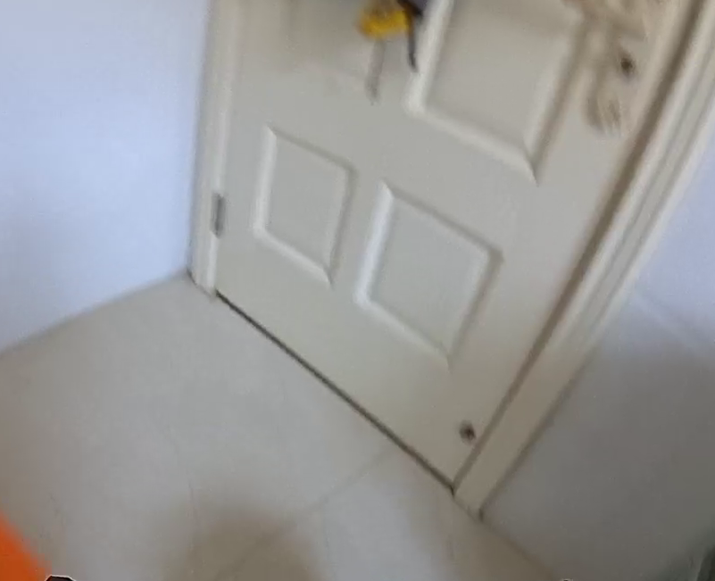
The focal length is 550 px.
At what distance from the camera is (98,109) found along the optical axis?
89.3cm

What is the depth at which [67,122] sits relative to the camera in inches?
34.05

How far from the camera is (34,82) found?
77.4 cm

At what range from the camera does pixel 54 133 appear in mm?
860

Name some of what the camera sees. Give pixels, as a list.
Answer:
- cream door (429,169)

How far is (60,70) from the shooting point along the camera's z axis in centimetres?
79.3

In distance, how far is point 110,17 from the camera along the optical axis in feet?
2.61
